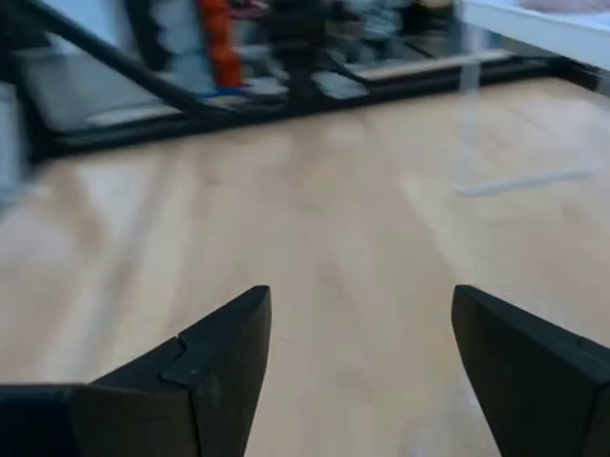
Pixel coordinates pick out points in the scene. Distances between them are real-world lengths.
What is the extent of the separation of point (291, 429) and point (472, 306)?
0.151 meters

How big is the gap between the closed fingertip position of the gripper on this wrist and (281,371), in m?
0.146

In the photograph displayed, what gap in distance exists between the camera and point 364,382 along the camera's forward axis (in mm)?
223

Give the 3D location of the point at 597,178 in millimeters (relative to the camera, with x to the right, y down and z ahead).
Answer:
(260, -44, 352)

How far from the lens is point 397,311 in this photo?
0.857 feet

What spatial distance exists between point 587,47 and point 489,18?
9.2 centimetres

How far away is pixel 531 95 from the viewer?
1.739ft

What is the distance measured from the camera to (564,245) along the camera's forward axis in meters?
0.287

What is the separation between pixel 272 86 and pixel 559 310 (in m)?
0.507

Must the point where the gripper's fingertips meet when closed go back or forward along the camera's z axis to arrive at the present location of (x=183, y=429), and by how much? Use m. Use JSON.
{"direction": "back", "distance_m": 0.051}

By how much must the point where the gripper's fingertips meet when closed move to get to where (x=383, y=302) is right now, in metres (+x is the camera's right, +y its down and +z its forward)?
(0.037, 0.030, 0.161)

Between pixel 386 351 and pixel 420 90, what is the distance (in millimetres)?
446

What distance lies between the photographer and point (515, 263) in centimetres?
28.0

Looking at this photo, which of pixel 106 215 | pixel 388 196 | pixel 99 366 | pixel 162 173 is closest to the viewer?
pixel 99 366

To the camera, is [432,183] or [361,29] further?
[361,29]

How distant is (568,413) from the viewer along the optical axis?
0.061 metres

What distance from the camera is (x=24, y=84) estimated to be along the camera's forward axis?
0.523m

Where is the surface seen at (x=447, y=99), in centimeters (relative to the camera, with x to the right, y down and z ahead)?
(19.9, -17.9, 56.2)

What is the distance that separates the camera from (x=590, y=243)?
0.936 feet

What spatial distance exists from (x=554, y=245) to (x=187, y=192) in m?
0.346

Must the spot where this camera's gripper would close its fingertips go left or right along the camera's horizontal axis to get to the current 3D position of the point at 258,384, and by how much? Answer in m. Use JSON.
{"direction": "left", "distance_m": 0.025}

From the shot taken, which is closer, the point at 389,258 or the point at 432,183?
the point at 389,258

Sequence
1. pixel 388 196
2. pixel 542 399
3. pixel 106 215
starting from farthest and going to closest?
pixel 106 215, pixel 388 196, pixel 542 399

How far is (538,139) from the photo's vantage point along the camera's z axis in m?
0.429

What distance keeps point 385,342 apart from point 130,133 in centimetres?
48.1

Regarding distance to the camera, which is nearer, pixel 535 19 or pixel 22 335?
pixel 535 19

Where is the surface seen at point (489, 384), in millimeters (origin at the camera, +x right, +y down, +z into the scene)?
(39, 33, 85)
